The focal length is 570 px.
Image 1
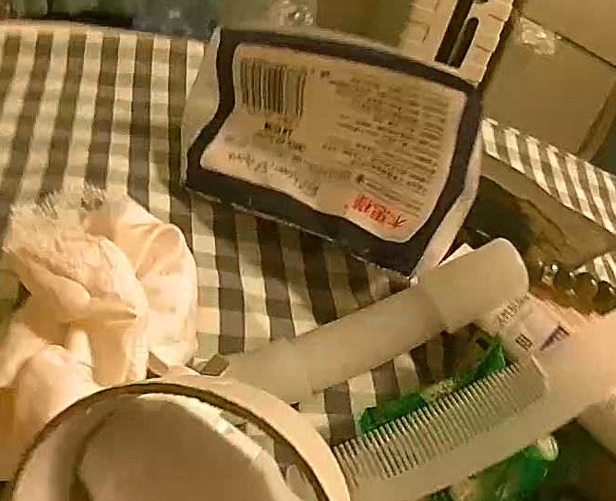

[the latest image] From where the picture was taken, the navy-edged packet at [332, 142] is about 23cm away.
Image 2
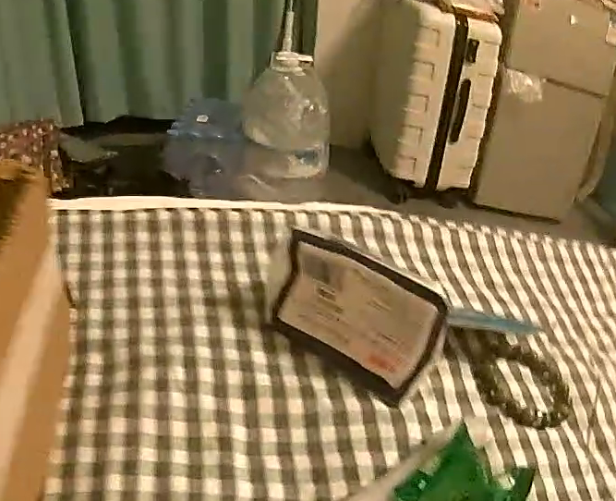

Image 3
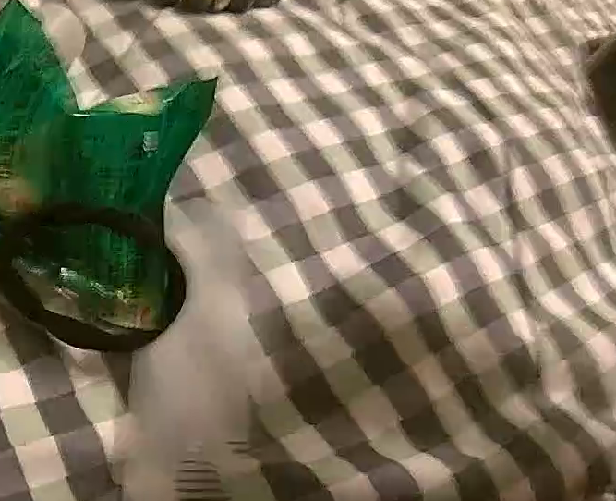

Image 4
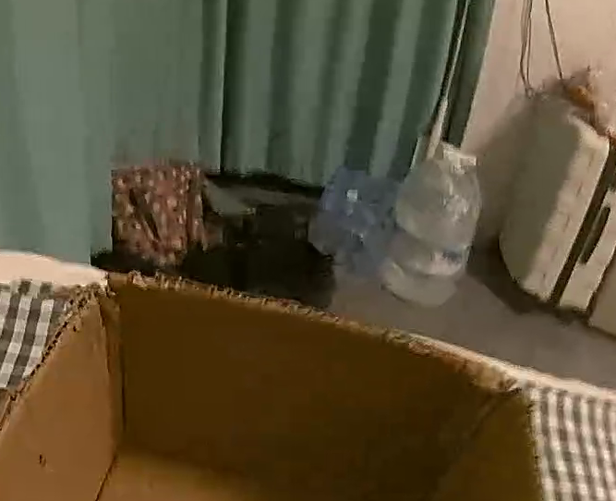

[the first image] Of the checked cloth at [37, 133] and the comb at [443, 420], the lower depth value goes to the comb.
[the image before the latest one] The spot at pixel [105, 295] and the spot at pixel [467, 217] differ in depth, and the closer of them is the spot at pixel [105, 295].
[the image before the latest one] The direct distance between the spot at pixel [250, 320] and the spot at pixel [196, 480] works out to 4cm.
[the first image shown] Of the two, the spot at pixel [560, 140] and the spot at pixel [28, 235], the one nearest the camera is the spot at pixel [28, 235].
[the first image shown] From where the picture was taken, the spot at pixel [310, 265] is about 24cm away.
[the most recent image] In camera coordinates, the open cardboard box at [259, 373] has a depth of 28cm.
